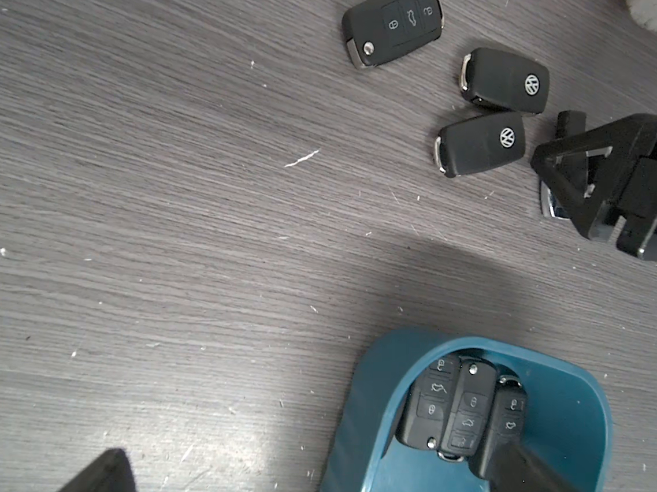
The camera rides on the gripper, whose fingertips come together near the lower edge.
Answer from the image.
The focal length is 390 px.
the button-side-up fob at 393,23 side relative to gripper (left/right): right
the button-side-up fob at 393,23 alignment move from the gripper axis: 5.1 centimeters right; 9.8 centimeters up
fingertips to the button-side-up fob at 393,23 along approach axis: 19.9 centimeters
